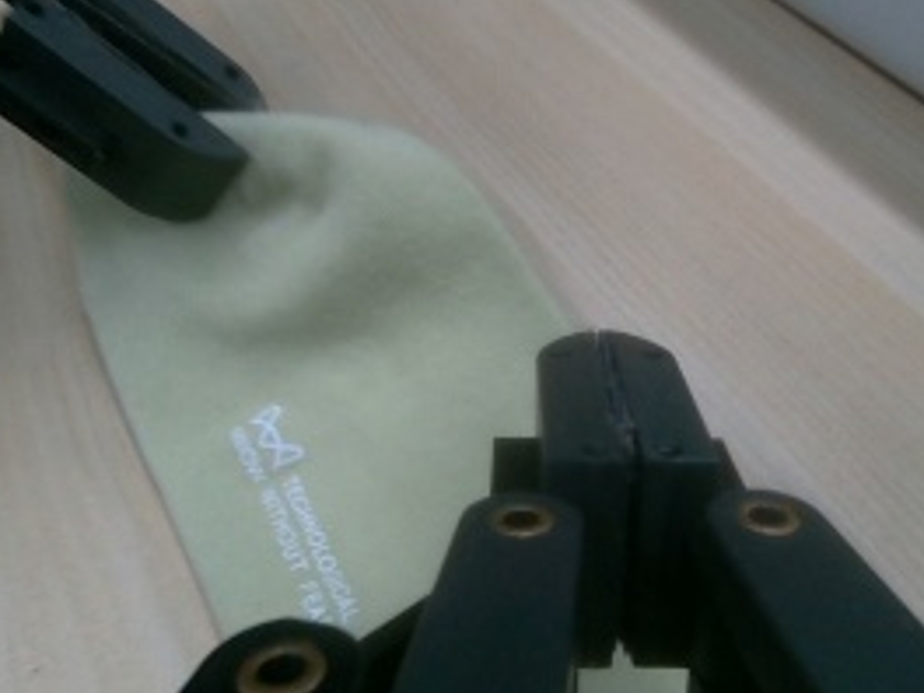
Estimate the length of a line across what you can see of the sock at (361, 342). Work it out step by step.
Real span ≈ 8.5 cm
Opposite edges: (137, 443), (527, 269)
Span in the image = √((527 − 137)² + (443 − 269)²) = 427 px
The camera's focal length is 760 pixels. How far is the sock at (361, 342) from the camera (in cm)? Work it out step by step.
Distance = focal length × real span ÷ span in the image = 760 × 8.5 ÷ 427 = 15.1 cm
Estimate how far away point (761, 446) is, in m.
0.140
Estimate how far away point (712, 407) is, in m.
0.146
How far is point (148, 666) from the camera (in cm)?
12.5
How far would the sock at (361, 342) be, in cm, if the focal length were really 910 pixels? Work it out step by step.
Distance = focal length × real span ÷ span in the image = 910 × 8.5 ÷ 427 = 18.1 cm
